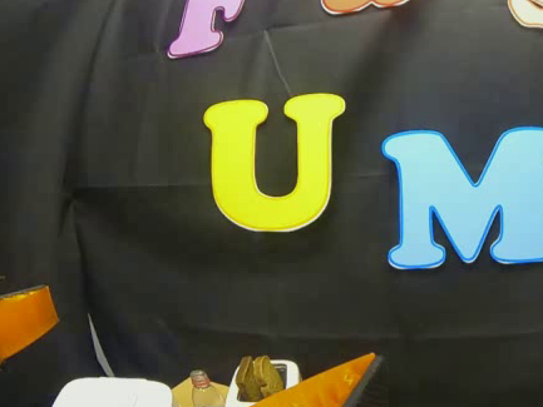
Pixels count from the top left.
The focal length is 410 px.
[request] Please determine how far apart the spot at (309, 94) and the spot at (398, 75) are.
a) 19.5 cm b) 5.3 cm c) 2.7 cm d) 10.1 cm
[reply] a)
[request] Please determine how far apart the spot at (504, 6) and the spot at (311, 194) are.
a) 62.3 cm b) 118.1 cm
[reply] a)
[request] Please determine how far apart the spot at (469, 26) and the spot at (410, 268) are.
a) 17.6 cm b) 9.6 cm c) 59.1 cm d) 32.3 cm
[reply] c)
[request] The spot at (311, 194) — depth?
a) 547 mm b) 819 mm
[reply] b)
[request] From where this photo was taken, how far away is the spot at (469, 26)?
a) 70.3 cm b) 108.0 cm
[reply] a)
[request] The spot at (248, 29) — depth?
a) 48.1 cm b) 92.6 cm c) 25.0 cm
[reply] b)
